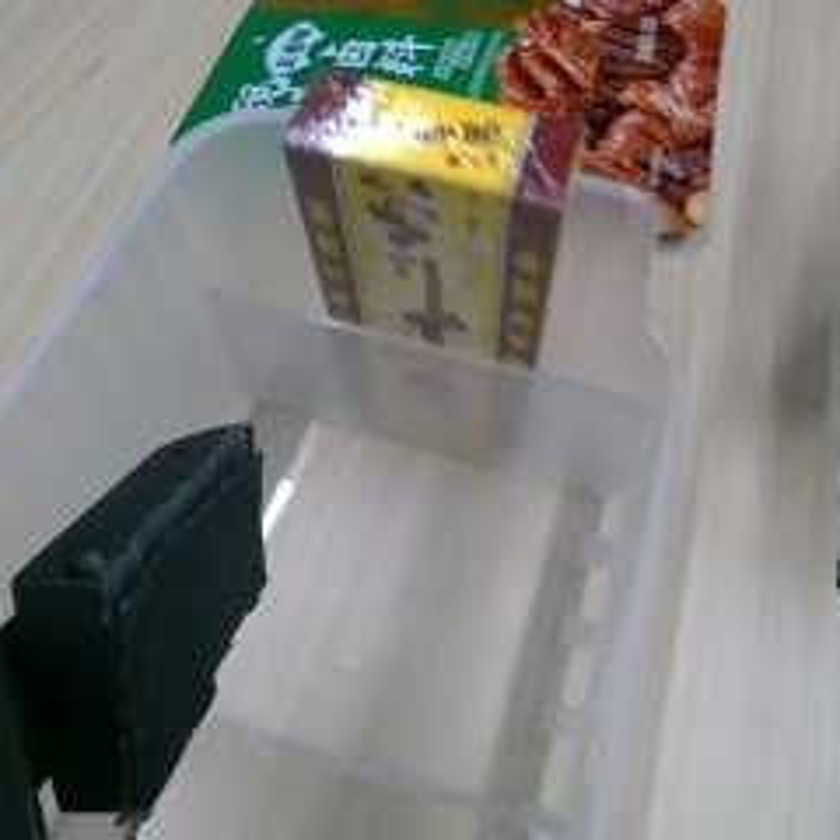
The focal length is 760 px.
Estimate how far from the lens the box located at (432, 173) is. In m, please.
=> 0.150 metres.
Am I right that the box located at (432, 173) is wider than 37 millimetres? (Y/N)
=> Y.
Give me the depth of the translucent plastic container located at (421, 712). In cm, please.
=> 21.8 centimetres.
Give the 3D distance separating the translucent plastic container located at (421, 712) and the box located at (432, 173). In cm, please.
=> 14.9 centimetres.
